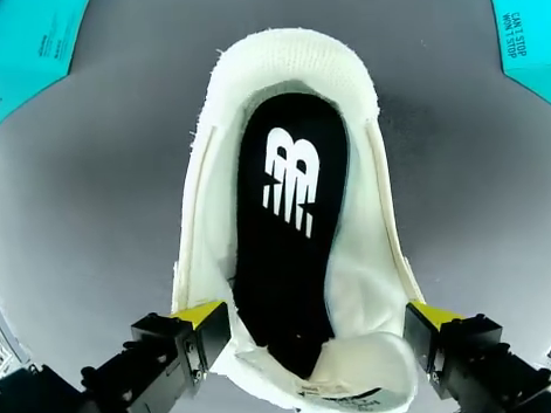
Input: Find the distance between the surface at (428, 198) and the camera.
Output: That's 173 millimetres.
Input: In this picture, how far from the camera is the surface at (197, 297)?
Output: Approximately 101 millimetres.
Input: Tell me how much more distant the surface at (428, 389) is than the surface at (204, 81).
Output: Around 101 millimetres, I think.
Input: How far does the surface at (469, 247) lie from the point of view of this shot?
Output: Maybe 184 millimetres.
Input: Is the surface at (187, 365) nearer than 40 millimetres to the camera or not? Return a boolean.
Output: False
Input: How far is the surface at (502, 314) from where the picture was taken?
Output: Looks like 214 millimetres.
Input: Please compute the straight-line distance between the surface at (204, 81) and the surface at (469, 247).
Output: 276 millimetres or so.
